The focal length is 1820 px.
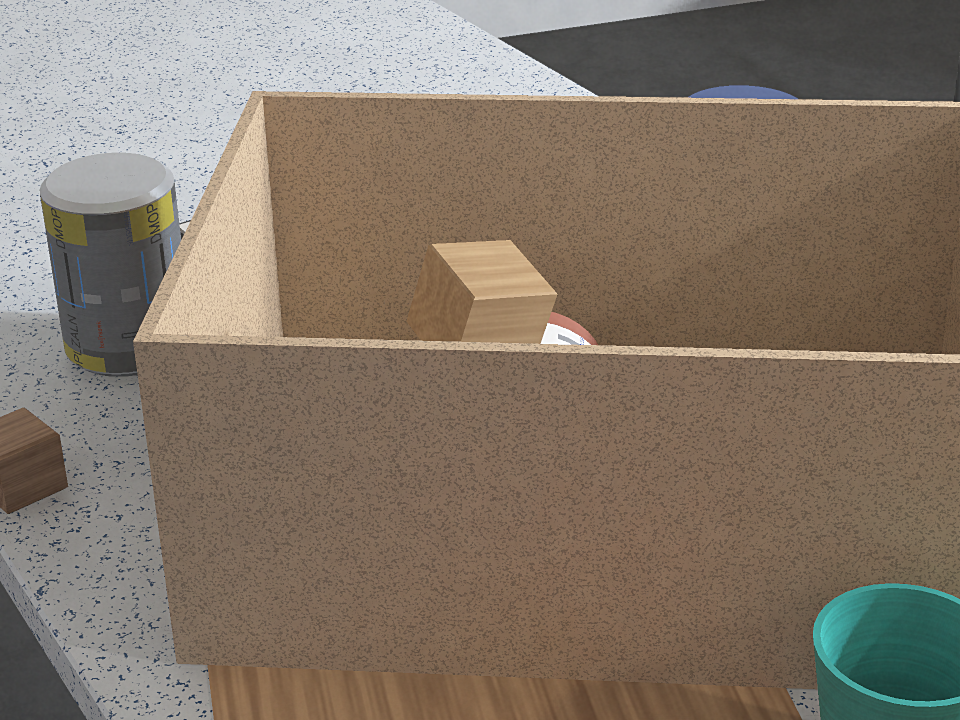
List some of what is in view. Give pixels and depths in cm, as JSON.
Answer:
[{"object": "block", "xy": [480, 295], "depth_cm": 82.9}]

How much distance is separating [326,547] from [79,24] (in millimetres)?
871

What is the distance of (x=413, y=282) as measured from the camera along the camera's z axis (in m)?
1.004

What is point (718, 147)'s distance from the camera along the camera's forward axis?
3.108ft

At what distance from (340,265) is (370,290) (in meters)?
0.022

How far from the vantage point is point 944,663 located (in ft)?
2.446

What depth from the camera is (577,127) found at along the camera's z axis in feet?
3.110

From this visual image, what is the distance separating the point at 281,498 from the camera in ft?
2.535

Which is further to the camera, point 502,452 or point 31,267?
point 31,267

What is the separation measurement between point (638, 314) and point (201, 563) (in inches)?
12.47

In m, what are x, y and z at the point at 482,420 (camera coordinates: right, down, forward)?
(0.001, 0.025, 0.744)

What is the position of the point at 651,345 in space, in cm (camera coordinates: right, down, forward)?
(9.6, -0.8, 101.2)

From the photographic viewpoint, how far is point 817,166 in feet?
3.112

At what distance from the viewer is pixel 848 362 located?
716mm

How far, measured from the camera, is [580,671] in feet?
2.654

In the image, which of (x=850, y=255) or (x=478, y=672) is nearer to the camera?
(x=478, y=672)

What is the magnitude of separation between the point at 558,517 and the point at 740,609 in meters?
0.091

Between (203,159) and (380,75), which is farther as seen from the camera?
(380,75)
